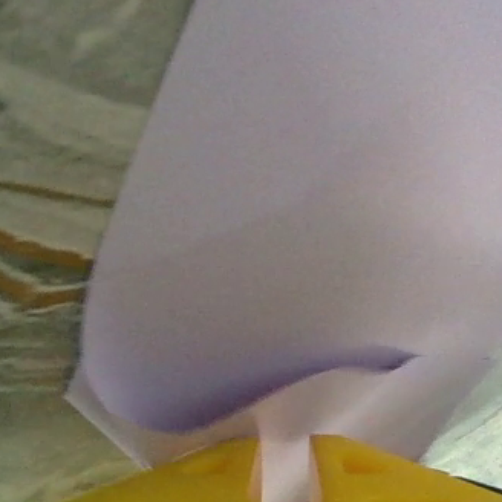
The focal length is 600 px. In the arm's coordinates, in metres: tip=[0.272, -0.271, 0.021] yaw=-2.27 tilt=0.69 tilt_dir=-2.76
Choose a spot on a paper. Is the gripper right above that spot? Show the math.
Paper: pixel (435, 77)
Spot straight below the gripper: (265, 446)
Gap right in the image ≈ 0.025 m
Gap up in the image ≈ 0.057 m
Image right, in the arm's axes = (cos(yaw), sin(yaw)) = (cos(-2.27), sin(-2.27)) = (-0.644, -0.765)
Image up, in the arm's axes = (-sin(yaw), cos(yaw)) = (0.765, -0.644)
Move = gap right · image right + gap up · image up = 0.025 · (-0.644, -0.765) + 0.057 · (0.765, -0.644) = (0.028, -0.056) m
Target = tip + move = (0.272, -0.271) + (0.028, -0.056) = (0.300, -0.327) m
Distance to move = √(0.028² + (-0.056)²) = 0.063 m
Lined up (within 0.02 m)? 0.063 ≥ 0.02, so no
